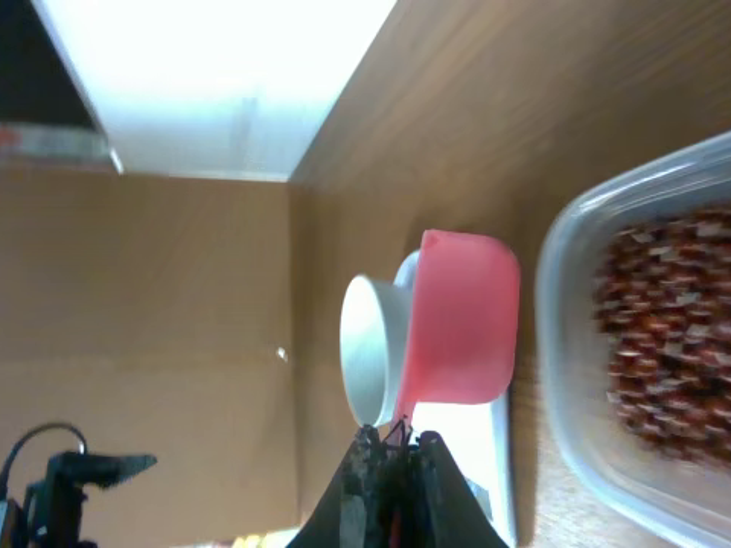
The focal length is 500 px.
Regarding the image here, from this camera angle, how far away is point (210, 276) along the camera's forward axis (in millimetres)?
1149

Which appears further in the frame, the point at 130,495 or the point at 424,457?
the point at 130,495

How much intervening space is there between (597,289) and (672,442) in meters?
0.062

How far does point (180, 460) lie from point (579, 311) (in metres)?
1.084

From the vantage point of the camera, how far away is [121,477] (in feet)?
1.627

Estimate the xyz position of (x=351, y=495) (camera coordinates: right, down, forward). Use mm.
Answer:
(-2, 30, 67)

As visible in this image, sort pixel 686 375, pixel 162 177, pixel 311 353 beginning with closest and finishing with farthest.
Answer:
pixel 686 375 → pixel 311 353 → pixel 162 177

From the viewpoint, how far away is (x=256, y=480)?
113.1cm

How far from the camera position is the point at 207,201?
1.170 m

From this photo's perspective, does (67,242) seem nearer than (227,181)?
Yes

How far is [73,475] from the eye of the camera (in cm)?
48.1

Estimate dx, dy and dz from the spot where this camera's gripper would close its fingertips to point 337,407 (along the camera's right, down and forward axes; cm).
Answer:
(-5.2, 18.2, 71.6)

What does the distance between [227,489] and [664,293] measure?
1.128 metres

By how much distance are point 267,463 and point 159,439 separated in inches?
9.28

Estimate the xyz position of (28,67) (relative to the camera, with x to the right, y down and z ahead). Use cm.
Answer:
(-68.3, -42.1, 106.2)

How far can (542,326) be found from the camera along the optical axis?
0.198 m

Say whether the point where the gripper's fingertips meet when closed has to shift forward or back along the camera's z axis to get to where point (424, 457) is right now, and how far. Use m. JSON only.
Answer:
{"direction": "back", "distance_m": 0.017}

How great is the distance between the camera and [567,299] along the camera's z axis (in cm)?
19.4

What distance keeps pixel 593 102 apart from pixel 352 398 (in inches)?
11.60

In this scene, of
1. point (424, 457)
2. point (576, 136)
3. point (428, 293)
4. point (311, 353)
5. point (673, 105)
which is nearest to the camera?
point (424, 457)

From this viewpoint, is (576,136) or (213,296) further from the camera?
(213,296)

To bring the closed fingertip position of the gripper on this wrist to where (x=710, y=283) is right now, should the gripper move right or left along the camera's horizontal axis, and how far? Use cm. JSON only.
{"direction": "right", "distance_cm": 10.7}

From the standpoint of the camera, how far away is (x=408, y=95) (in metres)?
0.522

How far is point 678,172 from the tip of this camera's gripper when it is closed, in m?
0.117

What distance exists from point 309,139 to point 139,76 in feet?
1.072

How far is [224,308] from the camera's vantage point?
1149mm

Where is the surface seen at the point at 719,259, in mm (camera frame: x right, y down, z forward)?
(116, -5, 151)
